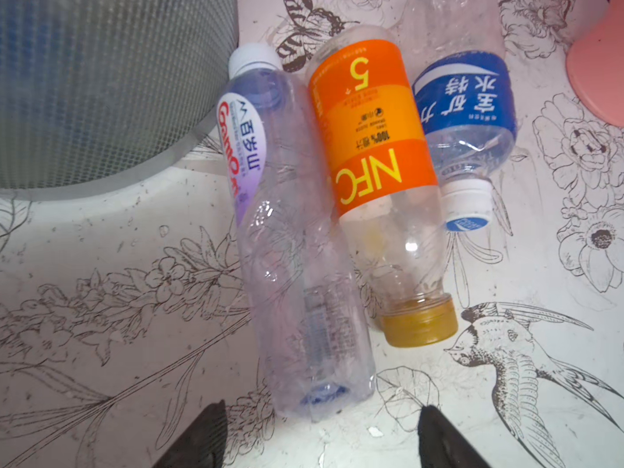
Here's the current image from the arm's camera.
Prompt: Which side of the photo is the white cap at (467, 201) not on, left or right?
Response: Left.

Prompt: Would it be wrong to say the gripper is to the left of the white cap at (467, 201) in the wrist camera image?
Response: No.

